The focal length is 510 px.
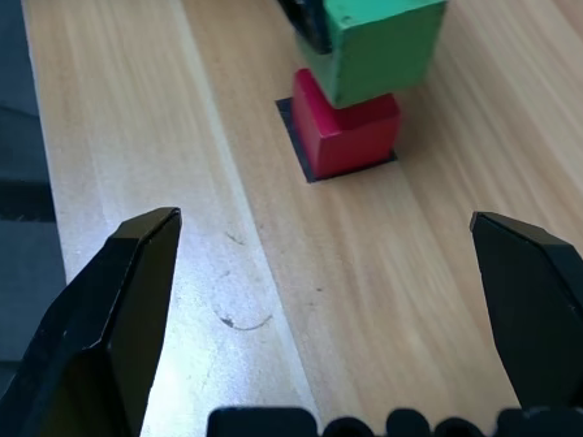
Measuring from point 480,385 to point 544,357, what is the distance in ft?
0.441

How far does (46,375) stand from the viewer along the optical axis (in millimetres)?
73

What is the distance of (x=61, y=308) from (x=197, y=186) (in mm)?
175

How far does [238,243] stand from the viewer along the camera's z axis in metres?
0.244

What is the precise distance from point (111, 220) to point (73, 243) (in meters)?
0.020

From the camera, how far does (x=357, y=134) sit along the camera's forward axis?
23.3 centimetres

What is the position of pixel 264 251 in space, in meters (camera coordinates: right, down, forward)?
(-0.013, 0.016, 0.243)

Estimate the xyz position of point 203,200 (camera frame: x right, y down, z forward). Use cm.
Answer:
(-4.3, -0.9, 25.3)

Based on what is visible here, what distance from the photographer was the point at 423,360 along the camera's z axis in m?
0.222

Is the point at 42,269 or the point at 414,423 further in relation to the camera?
the point at 42,269

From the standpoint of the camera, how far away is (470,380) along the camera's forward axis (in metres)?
0.219

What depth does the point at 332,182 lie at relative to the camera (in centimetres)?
25.9

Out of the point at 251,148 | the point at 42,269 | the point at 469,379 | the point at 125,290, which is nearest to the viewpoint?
the point at 125,290

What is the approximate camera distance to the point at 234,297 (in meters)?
0.233

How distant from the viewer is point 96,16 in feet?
0.992

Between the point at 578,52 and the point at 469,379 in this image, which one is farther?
the point at 578,52

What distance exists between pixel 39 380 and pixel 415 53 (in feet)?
0.559

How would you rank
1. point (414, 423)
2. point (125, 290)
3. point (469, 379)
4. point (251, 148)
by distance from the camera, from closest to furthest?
point (414, 423), point (125, 290), point (469, 379), point (251, 148)

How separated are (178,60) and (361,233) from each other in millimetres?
144

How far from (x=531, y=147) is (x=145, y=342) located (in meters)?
0.236

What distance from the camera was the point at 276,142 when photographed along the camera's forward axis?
26.8cm

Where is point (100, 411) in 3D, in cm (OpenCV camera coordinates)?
(-3.1, 3.2, 8.4)
